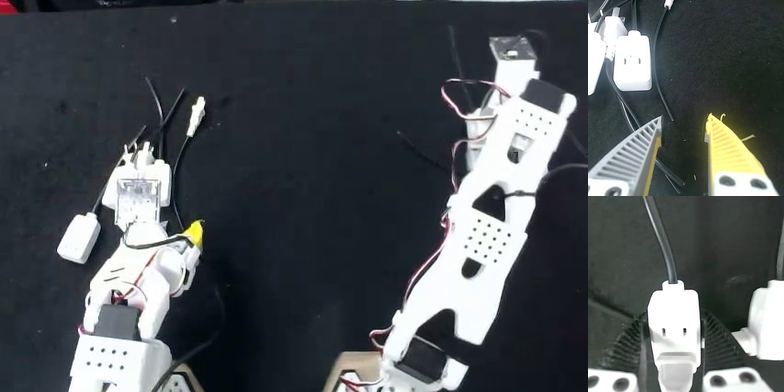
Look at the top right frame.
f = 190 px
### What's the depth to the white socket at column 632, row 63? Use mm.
158 millimeters

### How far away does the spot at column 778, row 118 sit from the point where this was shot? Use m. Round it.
0.18 meters

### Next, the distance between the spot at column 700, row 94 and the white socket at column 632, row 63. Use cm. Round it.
7 centimeters

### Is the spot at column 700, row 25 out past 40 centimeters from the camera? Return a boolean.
False

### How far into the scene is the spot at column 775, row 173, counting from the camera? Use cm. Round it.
16 centimeters

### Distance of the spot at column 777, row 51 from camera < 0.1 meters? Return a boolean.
False

